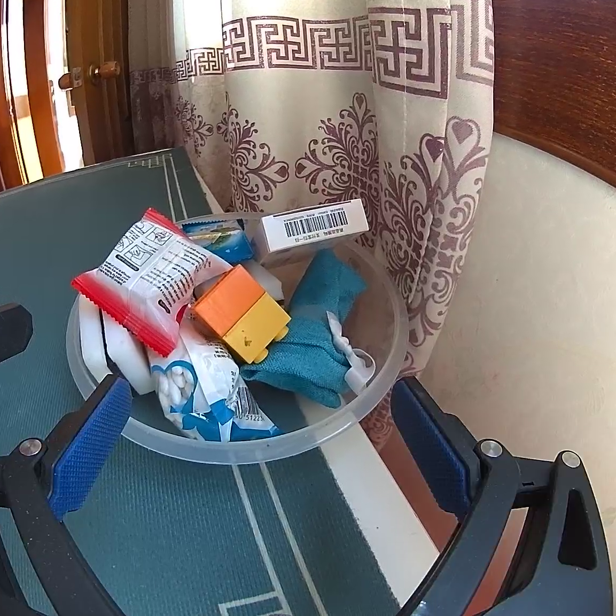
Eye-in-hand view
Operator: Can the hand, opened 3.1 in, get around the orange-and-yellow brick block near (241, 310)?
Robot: yes
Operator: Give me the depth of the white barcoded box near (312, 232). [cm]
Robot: Its depth is about 17.8 cm.
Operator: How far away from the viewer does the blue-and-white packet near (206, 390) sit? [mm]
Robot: Approximately 130 mm.
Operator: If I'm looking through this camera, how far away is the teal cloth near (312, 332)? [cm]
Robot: Roughly 17.2 cm from the viewpoint.
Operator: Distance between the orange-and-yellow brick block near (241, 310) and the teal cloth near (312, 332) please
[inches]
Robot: Looks like 1.7 in.
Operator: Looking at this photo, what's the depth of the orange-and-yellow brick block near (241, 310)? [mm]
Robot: Maybe 157 mm.
